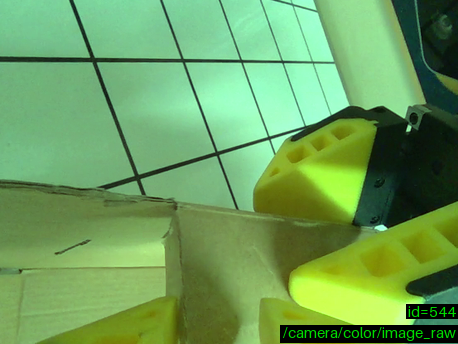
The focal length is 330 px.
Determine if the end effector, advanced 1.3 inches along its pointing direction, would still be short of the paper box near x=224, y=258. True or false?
False
